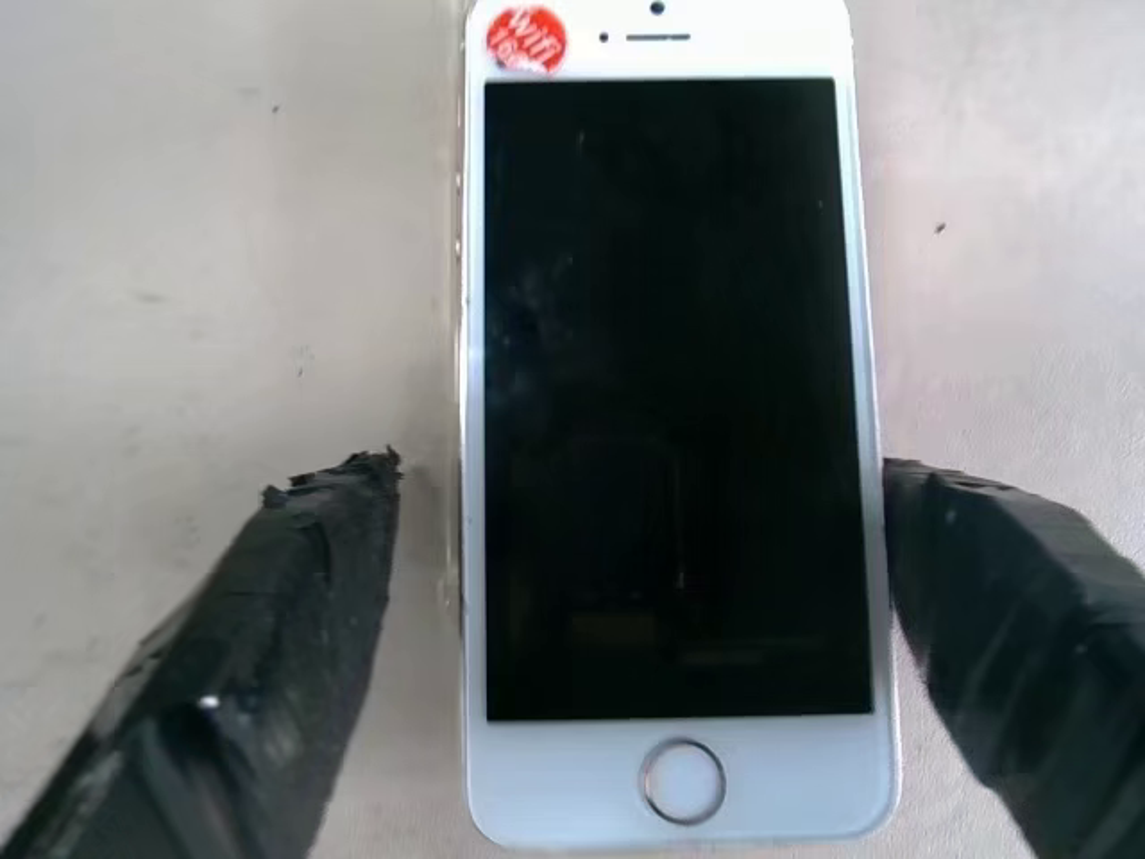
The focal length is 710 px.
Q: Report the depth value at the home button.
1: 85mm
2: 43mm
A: 1: 85mm
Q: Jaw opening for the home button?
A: 10mm
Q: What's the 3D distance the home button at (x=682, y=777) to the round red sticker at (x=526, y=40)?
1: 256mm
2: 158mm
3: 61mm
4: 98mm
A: 4: 98mm
